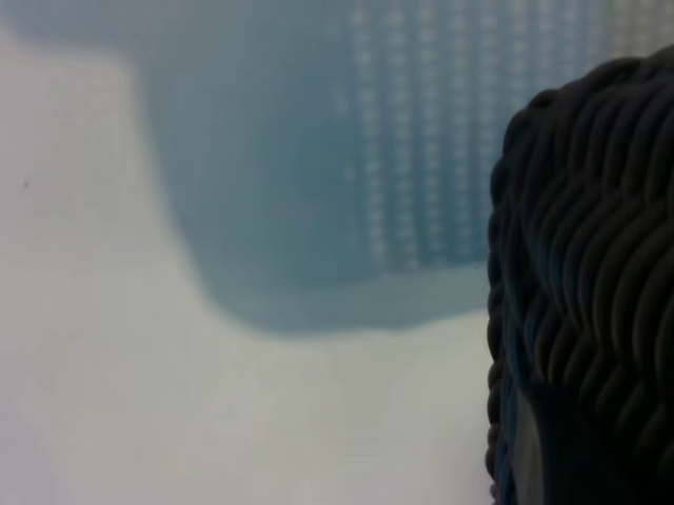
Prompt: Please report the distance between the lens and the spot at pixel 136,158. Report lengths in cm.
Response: 19.0 centimeters

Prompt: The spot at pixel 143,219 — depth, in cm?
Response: 20.2 centimeters

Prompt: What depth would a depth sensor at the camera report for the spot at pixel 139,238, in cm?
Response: 20.5 centimeters

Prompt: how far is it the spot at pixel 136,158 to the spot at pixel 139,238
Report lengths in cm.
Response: 3.2 centimeters

